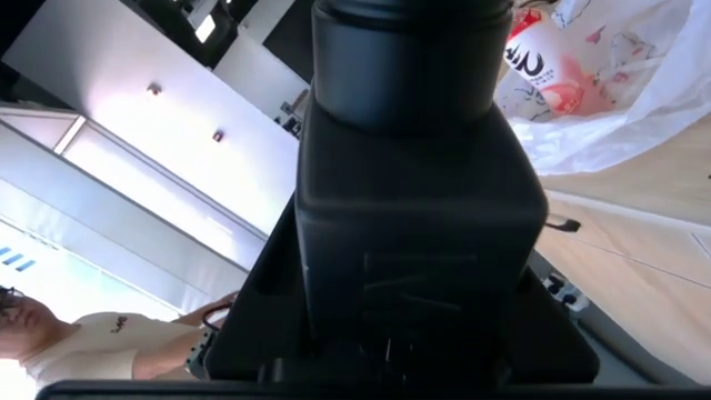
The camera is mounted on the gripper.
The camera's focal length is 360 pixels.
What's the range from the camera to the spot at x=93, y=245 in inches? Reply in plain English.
That's 111.7 in.
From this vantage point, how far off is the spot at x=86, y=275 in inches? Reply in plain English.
The depth is 110.7 in.
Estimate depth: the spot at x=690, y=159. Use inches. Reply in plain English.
It's 13.2 in away.
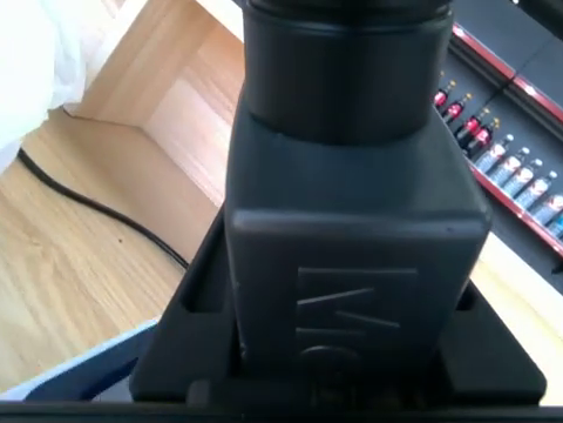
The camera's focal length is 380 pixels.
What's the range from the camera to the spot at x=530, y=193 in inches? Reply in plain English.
That's 61.2 in.
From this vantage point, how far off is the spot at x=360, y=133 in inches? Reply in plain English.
The depth is 2.4 in.
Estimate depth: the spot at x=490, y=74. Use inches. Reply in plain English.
It's 62.9 in away.
